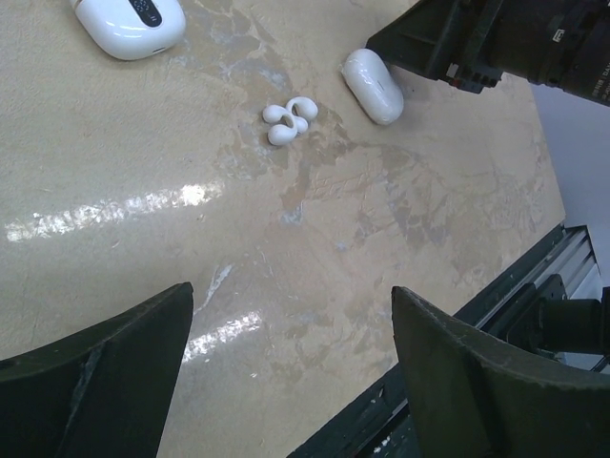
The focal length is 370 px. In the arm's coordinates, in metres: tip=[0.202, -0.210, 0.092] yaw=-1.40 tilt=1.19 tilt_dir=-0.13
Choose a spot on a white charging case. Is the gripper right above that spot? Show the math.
White charging case: at (132, 29)
Spot straight below the gripper: (207, 302)
Offset right in the image ≈ -0.062 m
Offset up in the image ≈ 0.133 m
Image right, in the arm's axes = (cos(yaw), sin(yaw)) = (cos(-1.40), sin(-1.40)) = (0.170, -0.985)
Image up, in the arm's axes = (-sin(yaw), cos(yaw)) = (0.985, 0.170)
Move = offset right × image right + offset up × image up = -0.062 × (0.170, -0.985) + 0.133 × (0.985, 0.170) = (0.120, 0.084) m
Target = tip + move = (0.202, -0.210) + (0.120, 0.084) = (0.322, -0.126) m
Length of the move = √(0.120² + 0.084²) = 0.146 m
Lined up (within 0.02 m)? 0.146 ≥ 0.02, so no
